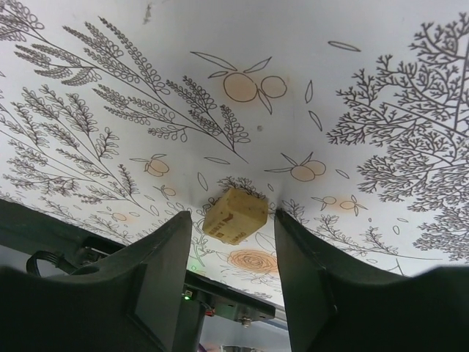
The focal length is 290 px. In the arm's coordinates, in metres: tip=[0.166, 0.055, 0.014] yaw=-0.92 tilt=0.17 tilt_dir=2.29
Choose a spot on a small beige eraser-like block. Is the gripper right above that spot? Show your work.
Small beige eraser-like block: pixel (238, 214)
Where the gripper would land: (232, 216)
Error right in the picture ≈ 0.005 m
Error up in the picture ≈ 0.014 m
Picture right, in the arm's axes = (cos(yaw), sin(yaw)) = (cos(-0.92), sin(-0.92)) = (0.606, -0.796)
Picture up, in the arm's axes = (-sin(yaw), cos(yaw)) = (0.796, 0.606)
Move = error right * picture right + error up * picture up = 0.005 * (0.606, -0.796) + 0.014 * (0.796, 0.606) = (0.014, 0.005) m
Goal = tip + move = (0.166, 0.055) + (0.014, 0.005) = (0.180, 0.060) m
Length of the move = sqrt(0.014^2 + 0.005^2) = 0.015 m
Lined up (within 0.02 m)? 0.015 < 0.02, so yes
